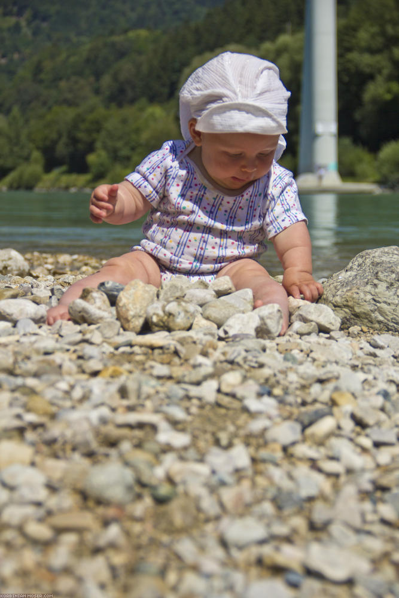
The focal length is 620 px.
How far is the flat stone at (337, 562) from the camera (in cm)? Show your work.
Edges: (307, 548), (368, 572)
Real size ≈ 10.8 cm
Size in the image = √((368 - 307)² + (572 - 548)²) = 66 px
Distance from the camera = focal length × real size / size in the image = 620 × 10.8 / 66 = 101.5 cm
